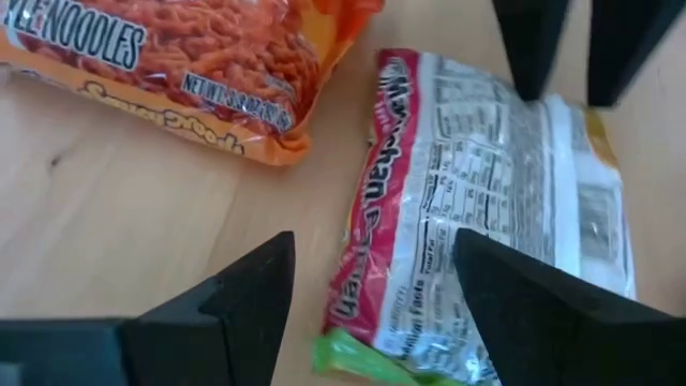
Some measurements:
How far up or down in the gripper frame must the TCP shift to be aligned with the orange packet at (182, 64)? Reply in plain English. The gripper should go 55mm up.
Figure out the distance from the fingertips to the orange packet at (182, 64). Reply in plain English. 85mm.
